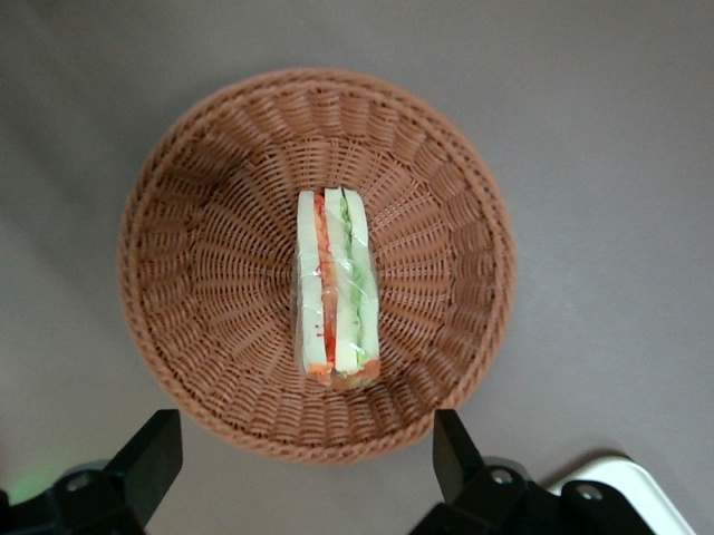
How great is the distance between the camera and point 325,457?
0.336 meters

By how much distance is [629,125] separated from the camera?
33.2 centimetres

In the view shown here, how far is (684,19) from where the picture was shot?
31.8 cm

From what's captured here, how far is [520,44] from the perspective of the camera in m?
0.327

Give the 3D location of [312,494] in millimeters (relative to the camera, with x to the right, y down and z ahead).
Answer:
(-44, 208, 404)

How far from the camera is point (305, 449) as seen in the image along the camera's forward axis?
0.337 metres

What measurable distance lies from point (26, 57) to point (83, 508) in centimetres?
40.0

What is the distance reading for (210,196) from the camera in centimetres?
35.0

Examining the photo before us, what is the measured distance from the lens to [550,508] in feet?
0.326

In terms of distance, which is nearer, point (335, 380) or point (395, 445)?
point (335, 380)

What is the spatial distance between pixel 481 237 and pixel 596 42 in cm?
17.3

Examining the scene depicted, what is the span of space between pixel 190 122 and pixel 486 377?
0.310 m

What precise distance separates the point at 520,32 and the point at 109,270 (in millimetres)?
388

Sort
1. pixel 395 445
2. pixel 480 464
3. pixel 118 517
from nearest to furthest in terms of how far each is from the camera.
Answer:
pixel 118 517 → pixel 480 464 → pixel 395 445

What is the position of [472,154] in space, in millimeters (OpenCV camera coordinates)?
(77, -81, 294)

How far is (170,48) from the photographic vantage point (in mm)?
342

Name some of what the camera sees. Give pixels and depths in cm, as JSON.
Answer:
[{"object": "basket", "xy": [213, 223], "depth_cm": 35.3}, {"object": "sandwich", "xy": [335, 284], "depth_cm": 27.1}]

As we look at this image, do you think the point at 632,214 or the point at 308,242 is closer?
the point at 308,242
